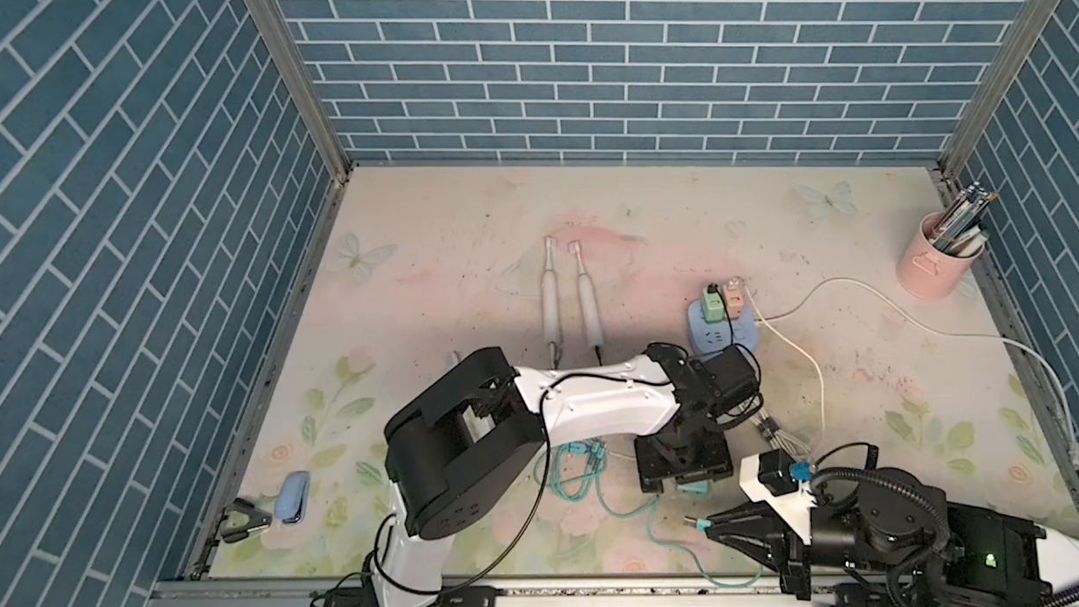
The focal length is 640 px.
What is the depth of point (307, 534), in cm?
83.4
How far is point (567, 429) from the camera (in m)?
0.529
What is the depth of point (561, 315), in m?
1.019
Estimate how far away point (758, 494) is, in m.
0.593
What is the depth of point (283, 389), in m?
0.950
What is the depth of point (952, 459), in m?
0.883
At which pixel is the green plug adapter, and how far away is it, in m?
(713, 310), 0.949 m
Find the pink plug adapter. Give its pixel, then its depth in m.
(734, 289), 0.961 m
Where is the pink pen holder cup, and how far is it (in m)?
(940, 248), 1.001 m
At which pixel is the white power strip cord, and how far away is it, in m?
(910, 310), 1.036 m
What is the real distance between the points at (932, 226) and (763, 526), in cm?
59.8
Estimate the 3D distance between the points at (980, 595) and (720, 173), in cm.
80.3
